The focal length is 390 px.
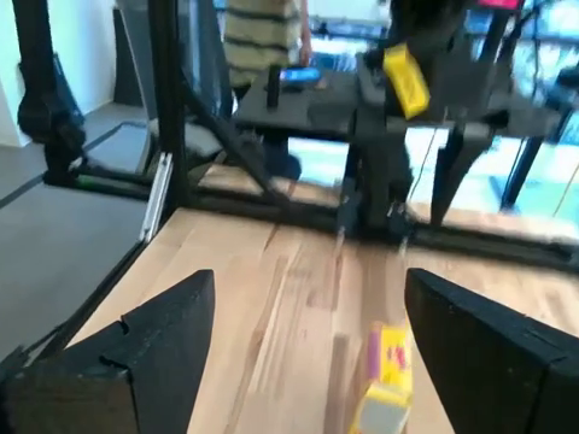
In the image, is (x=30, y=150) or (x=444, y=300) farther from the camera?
(x=30, y=150)

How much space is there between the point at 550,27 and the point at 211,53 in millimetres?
2942

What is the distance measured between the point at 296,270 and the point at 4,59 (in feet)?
9.82

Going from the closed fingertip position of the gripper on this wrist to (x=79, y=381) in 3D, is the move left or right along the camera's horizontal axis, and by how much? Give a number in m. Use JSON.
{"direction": "left", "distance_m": 0.033}

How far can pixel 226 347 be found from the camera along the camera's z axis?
482 millimetres

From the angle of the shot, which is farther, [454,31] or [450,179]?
[450,179]

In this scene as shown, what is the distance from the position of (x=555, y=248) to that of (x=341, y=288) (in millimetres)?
407

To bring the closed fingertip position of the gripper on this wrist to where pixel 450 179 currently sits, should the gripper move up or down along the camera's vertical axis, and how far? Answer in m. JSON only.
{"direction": "up", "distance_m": 0.049}

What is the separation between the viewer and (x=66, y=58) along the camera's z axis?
2879mm

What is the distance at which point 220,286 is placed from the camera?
1.873ft

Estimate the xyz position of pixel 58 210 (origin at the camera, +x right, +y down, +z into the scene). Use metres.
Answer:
(-1.312, -0.037, 2.166)

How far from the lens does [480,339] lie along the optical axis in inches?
2.88

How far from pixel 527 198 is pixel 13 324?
3002mm

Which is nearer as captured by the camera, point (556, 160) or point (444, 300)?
point (444, 300)

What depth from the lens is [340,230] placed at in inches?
27.03

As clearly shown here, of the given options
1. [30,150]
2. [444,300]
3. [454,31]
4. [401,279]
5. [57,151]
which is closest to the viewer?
[444,300]

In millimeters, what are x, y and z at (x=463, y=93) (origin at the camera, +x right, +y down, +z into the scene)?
(124, -88, 281)

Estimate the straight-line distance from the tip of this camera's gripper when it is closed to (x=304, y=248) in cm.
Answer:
55.5

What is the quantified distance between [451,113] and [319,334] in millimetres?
325

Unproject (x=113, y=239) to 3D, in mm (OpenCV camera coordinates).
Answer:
(-862, 110, 1886)

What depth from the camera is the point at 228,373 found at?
1.482 feet

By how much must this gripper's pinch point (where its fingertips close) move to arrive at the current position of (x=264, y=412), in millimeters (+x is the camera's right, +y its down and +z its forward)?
(-34, 191, 306)

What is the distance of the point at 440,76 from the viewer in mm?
279

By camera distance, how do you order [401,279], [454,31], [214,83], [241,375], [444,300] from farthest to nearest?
[214,83]
[401,279]
[241,375]
[454,31]
[444,300]

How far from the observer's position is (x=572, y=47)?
10.347ft

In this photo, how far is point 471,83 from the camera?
0.894 ft

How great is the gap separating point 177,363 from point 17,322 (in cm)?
178.3
